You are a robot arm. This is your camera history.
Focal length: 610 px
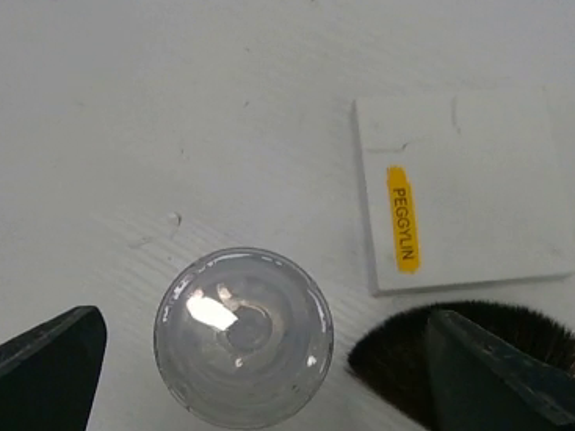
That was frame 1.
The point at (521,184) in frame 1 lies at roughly 232 mm from the camera.
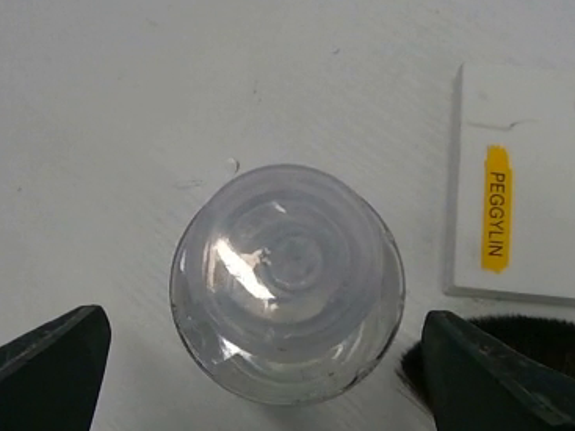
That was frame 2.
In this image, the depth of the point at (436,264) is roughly 196 mm.
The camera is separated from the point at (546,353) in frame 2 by 178 mm.
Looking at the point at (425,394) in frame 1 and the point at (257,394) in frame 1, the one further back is the point at (425,394) in frame 1.
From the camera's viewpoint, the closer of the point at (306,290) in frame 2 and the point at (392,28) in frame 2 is the point at (306,290) in frame 2.
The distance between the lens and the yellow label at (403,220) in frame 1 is 226 mm.
